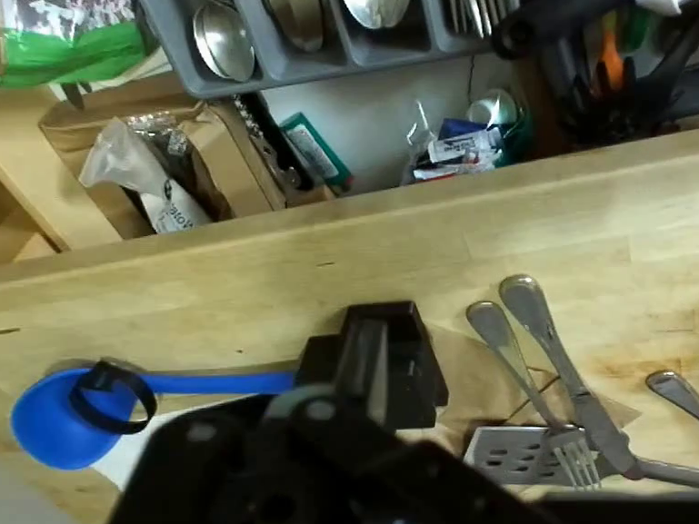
Q: What distance separates the point at (46,308) from the camera?
A: About 20.0 inches.
Q: i need the depth for the black block at pixel (417,360)
A: About 16.9 inches.
Q: Along the viewing direction, how far away is the point at (458,211)?
A: About 14.9 inches.
